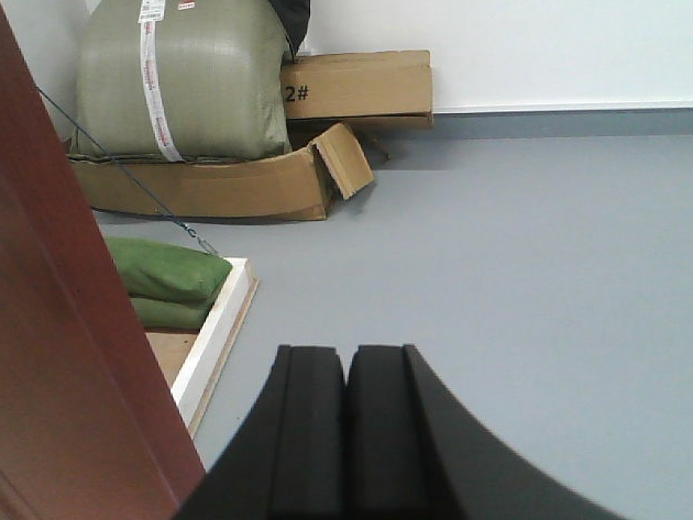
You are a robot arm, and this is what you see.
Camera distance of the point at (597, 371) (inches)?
Approx. 47.6 in.
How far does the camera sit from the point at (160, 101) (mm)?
Approx. 1544 mm.
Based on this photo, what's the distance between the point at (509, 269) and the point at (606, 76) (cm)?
Approx. 89.8 cm.
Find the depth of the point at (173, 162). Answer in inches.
Approx. 65.2 in.
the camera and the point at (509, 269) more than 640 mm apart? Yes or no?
Yes.
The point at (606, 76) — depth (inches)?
Approx. 74.3 in.
